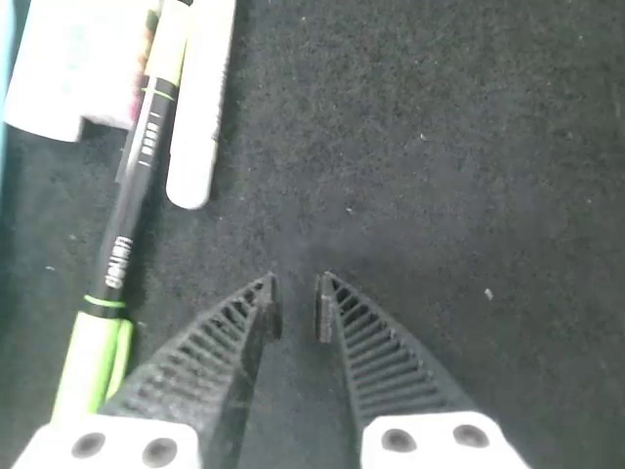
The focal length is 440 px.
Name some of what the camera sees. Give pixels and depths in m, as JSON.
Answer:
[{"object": "cream stick", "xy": [200, 98], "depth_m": 0.147}, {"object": "black-and-green pen", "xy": [122, 254], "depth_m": 0.146}]

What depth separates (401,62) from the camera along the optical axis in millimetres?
149

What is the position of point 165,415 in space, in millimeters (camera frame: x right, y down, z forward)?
(-26, 35, 83)

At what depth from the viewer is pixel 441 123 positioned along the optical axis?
147 mm

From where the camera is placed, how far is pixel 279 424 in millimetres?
148

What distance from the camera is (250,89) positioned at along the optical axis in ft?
0.507

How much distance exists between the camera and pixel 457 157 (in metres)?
0.146

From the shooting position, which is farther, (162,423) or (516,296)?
(516,296)

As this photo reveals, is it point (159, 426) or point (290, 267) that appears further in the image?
point (290, 267)

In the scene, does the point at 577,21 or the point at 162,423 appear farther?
the point at 577,21

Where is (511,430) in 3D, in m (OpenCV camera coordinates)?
(0.065, 0.064, 0.142)

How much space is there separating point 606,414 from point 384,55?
5.37 inches

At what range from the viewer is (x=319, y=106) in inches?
5.97

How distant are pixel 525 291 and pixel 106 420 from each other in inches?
4.89

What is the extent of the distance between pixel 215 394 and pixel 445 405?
0.045m

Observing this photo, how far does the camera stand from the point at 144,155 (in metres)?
0.147

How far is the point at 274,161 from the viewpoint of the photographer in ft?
0.499
